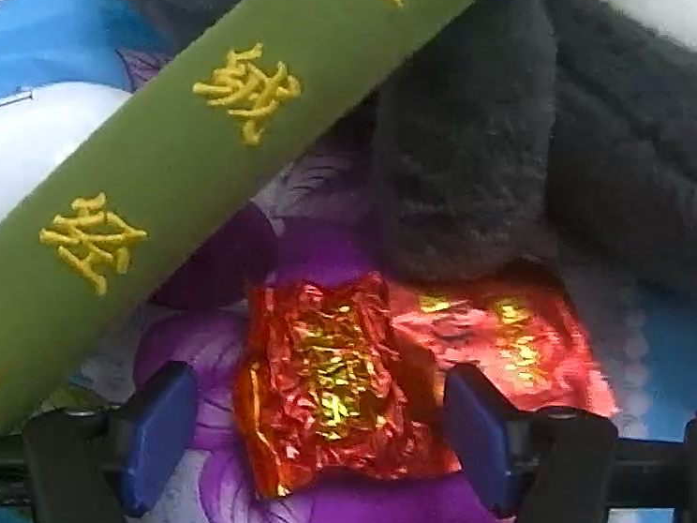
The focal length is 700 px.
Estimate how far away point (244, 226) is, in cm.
19.6
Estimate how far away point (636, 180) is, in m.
0.153
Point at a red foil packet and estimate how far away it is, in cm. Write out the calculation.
Position in the image: (320, 402)
Edges: (327, 286), (350, 470)
Apparent size = sqrt((350 - 327)^2 + (470 - 286)^2) = 185 px
Physical size ≈ 4.5 cm
Depth = focal length * physical size / apparent size = 700 * 4.5 / 185 = 17.0 cm
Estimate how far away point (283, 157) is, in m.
0.123
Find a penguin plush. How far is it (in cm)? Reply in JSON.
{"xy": [689, 93], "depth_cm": 14.3}
